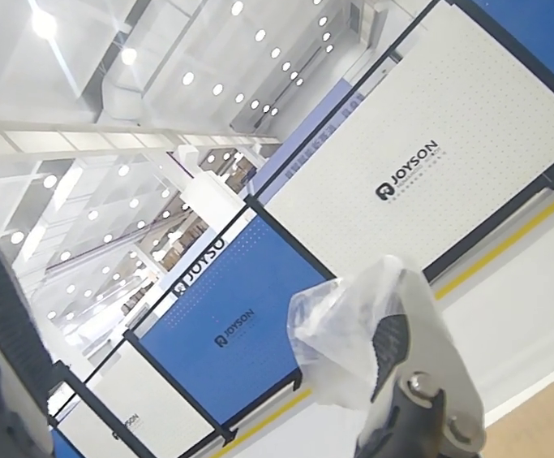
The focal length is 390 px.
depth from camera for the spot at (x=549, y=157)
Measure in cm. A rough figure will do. 225 centimeters
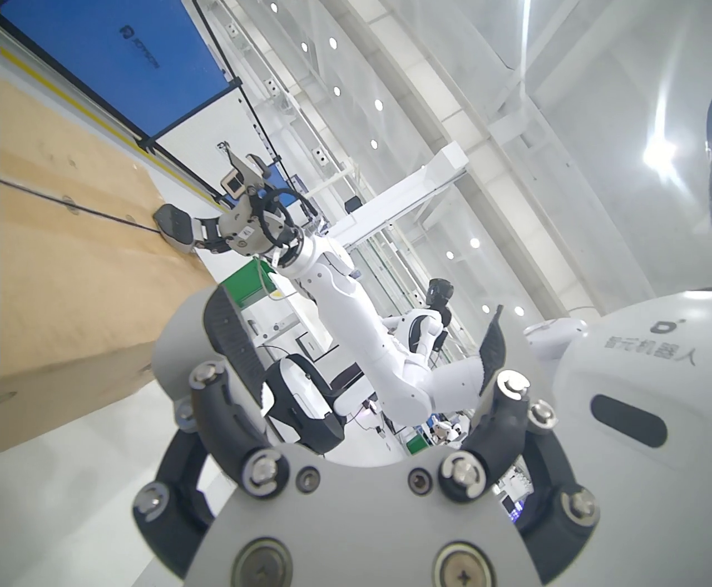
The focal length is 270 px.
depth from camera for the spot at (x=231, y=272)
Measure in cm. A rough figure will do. 288 centimeters
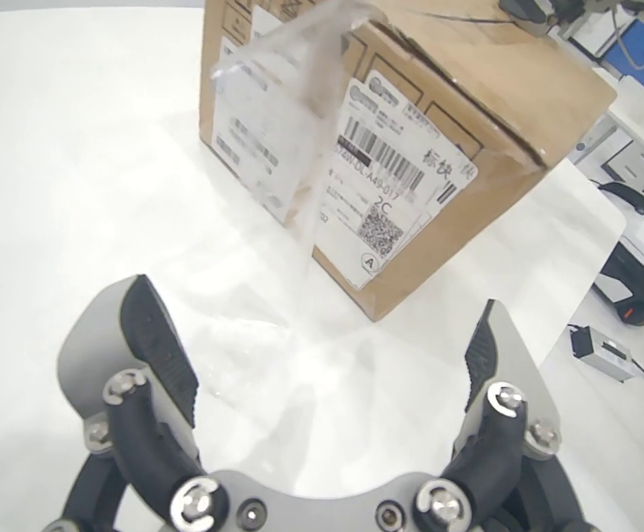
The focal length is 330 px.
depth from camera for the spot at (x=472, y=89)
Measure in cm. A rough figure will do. 15 centimeters
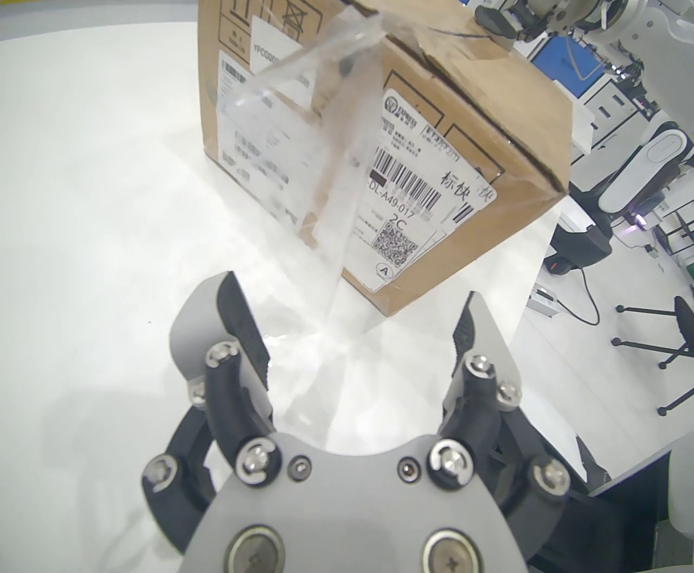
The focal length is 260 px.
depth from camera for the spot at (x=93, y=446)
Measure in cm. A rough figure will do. 13 centimeters
